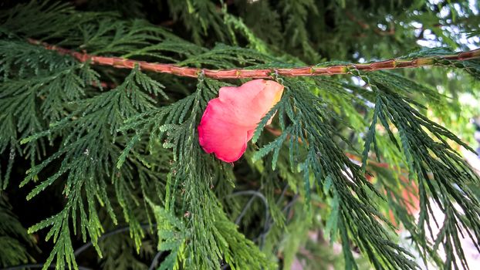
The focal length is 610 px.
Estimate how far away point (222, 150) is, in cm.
30.7
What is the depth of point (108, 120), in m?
0.332
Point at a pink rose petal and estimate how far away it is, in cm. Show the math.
Position in the image: (236, 117)
Edge pixels: (205, 151), (269, 80)
Size in the image = √((269 - 205)² + (151 - 80)²) = 96 px
Physical size ≈ 4.8 cm
Distance from the camera = focal length × physical size / size in the image = 610 × 4.8 / 96 = 30.5 cm
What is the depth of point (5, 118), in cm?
35.4
